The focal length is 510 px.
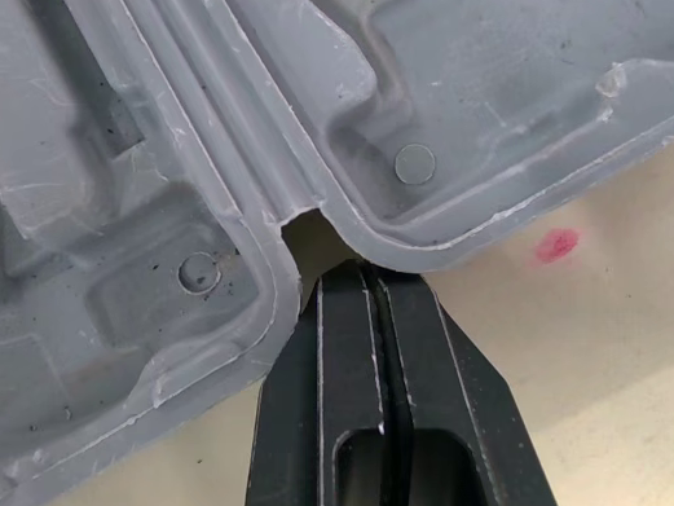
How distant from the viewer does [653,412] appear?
10.9 centimetres

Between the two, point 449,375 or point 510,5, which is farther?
point 510,5

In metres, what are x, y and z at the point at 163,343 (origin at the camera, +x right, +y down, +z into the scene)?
(-0.036, 0.019, 0.104)

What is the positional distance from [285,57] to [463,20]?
4.0 centimetres

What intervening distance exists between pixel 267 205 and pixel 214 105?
20mm

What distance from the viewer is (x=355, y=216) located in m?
0.08

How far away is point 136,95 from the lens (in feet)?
0.30

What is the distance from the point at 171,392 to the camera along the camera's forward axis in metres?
0.08

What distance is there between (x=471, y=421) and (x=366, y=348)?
0.051ft

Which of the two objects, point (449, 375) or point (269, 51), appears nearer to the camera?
point (449, 375)

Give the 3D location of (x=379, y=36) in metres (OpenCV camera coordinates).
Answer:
(0.009, -0.044, 0.103)

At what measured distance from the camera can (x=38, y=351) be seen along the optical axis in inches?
4.21

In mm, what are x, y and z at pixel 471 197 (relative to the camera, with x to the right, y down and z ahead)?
(21, -9, 80)

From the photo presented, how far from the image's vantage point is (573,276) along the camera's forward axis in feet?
0.36

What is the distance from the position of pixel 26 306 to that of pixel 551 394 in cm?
11.5

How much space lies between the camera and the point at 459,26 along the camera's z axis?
0.10 m

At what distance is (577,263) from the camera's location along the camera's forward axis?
0.11 m

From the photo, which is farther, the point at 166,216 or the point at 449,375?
the point at 166,216

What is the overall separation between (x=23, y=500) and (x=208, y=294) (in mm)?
48

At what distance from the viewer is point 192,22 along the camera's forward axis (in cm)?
8.8
